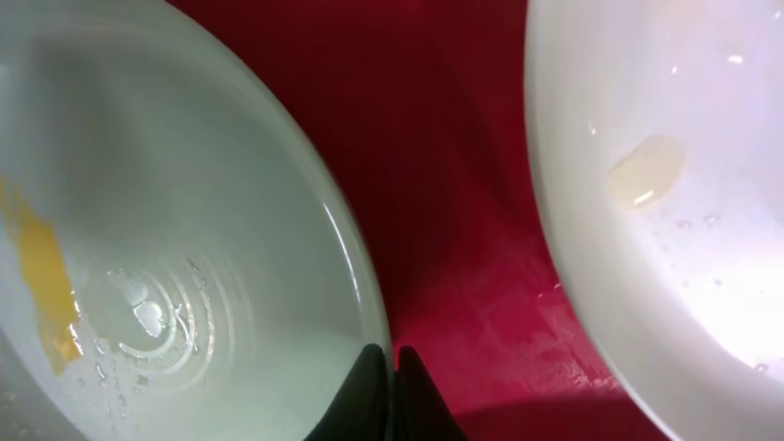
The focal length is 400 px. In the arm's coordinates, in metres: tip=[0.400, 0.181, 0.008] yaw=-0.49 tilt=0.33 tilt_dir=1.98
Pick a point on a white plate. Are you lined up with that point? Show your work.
White plate: at (654, 72)
Where the gripper would land: (401, 337)
Error right in the picture ~ 0.048 m
Error up in the picture ~ 0.065 m
Picture right, in the arm's axes = (cos(yaw), sin(yaw)) = (cos(-0.49), sin(-0.49)) = (0.882, -0.471)
Picture up, in the arm's axes = (-sin(yaw), cos(yaw)) = (0.471, 0.882)
Move = error right * picture right + error up * picture up = 0.048 * (0.882, -0.471) + 0.065 * (0.471, 0.882) = (0.073, 0.035) m
Target = tip + move = (0.400, 0.181) + (0.073, 0.035) = (0.473, 0.216) m
Distance to move = sqrt(0.073**2 + 0.035**2) = 0.081 m
Lined up (within 0.02 m)? 0.081 >= 0.02, so no
